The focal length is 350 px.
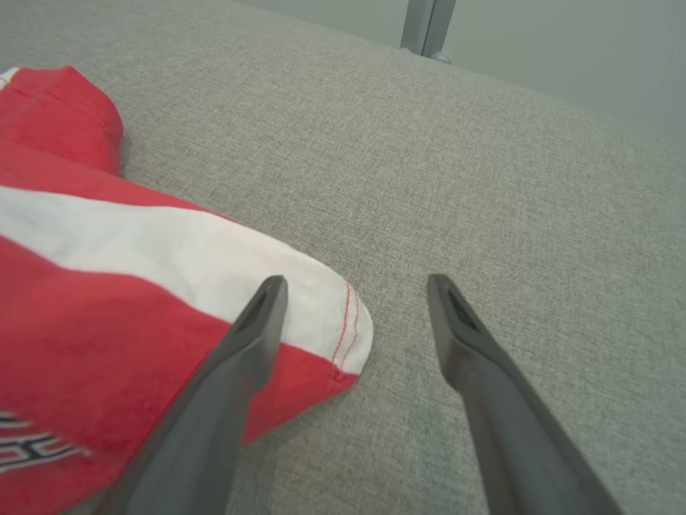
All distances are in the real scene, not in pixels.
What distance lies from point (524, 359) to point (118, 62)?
0.28m

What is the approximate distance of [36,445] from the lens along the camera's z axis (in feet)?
0.26

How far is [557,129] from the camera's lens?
235 millimetres

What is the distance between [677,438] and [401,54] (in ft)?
0.95

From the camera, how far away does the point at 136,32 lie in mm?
245

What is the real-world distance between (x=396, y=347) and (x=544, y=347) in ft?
0.19

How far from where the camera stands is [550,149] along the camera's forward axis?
21.9 cm

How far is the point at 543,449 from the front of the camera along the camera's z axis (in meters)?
0.06

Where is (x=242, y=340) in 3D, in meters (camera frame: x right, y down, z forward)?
(-0.022, 0.018, 0.077)

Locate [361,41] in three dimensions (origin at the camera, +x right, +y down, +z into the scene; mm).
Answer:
(16, -176, 285)

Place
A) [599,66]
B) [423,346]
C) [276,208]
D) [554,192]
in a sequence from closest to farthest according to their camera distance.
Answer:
[423,346] → [276,208] → [554,192] → [599,66]

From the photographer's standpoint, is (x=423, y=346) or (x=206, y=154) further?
(x=206, y=154)

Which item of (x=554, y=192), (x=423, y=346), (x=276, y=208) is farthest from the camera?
(x=554, y=192)

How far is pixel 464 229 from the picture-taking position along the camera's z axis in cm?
16.7

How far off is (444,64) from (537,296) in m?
0.21

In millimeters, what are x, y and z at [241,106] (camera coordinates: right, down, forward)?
(-58, -86, 201)

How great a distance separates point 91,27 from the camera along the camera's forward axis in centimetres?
24.4

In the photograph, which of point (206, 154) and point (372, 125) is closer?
point (206, 154)

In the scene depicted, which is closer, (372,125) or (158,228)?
(158,228)

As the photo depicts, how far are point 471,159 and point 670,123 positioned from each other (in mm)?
530

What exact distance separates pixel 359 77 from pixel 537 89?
1.445ft

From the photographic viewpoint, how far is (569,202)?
0.19 m

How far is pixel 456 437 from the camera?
0.379ft
